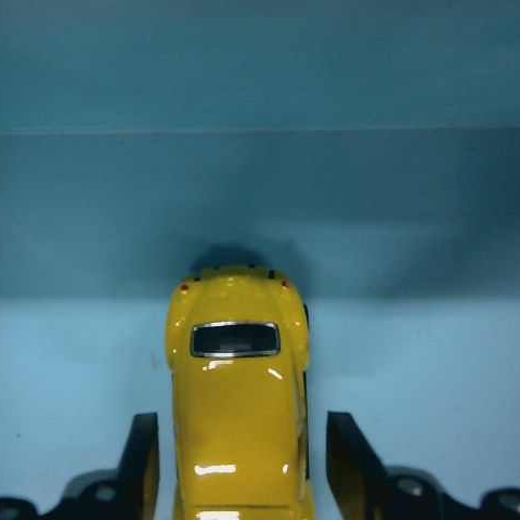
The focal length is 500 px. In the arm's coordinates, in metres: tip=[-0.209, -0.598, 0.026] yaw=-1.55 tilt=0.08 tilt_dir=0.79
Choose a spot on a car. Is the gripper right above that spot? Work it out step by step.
Car: pixel (237, 320)
Where the gripper would land: (243, 444)
Gap right in the picture: about -0.001 m
Gap up in the picture: about 0.041 m
Picture right, in the arm's axes = (cos(yaw), sin(yaw)) = (cos(-1.55), sin(-1.55)) = (0.021, -1.000)
Picture up, in the arm's axes = (-sin(yaw), cos(yaw)) = (1.000, 0.021)
Move = gap right * picture right + gap up * picture up = -0.001 * (0.021, -1.000) + 0.041 * (1.000, 0.021) = (0.041, 0.002) m
Goal = tip + move = (-0.209, -0.598) + (0.041, 0.002) = (-0.168, -0.596) m
Distance to move = sqrt(0.041^2 + 0.002^2) = 0.041 m
Lined up (within 0.02 m)? 0.041 >= 0.02, so no
